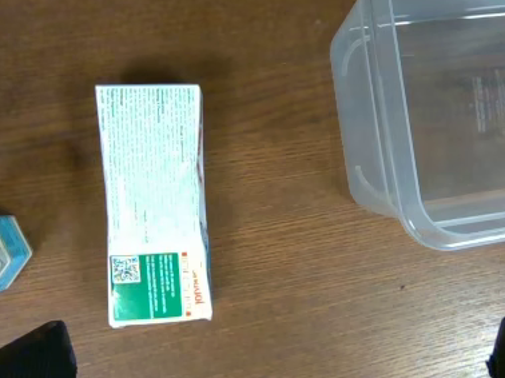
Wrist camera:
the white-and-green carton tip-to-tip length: 11.8 cm.
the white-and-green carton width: 4.6 cm.
